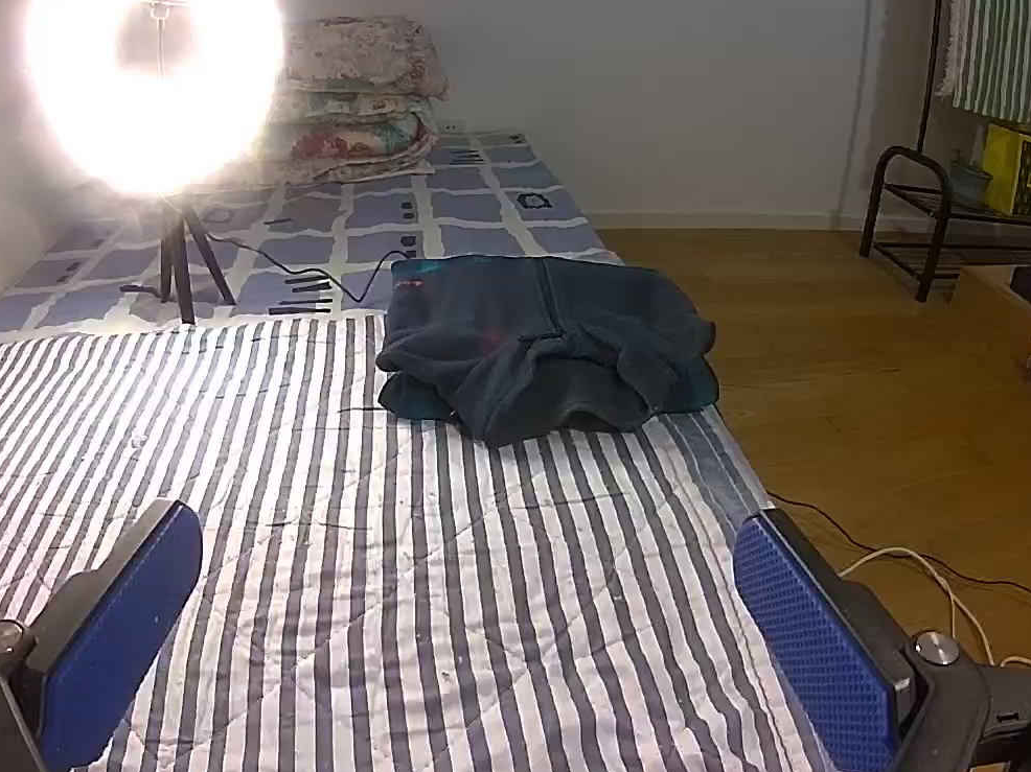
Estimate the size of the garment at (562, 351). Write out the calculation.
Real size ≈ 30.3 cm
Edges: (380, 351), (710, 351)
Apparent size = 710 - 380 = 330 px
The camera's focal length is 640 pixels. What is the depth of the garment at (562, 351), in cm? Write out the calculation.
Depth = focal length × real size / apparent size = 640 × 30.3 / 330 = 58.8 cm
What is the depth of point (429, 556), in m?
0.427
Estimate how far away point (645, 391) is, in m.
0.535
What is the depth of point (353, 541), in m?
0.439
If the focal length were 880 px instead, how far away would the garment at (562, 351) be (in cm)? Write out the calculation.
Depth = focal length × real size / apparent size = 880 × 30.3 / 330 = 80.8 cm
